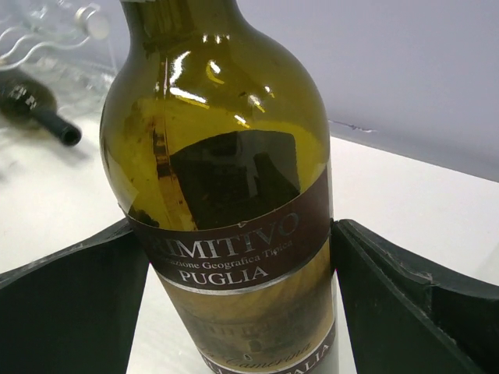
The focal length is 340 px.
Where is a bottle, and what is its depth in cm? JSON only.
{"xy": [217, 146], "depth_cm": 8.3}
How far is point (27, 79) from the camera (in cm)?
45.6
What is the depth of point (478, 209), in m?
0.42
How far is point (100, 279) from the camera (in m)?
0.09
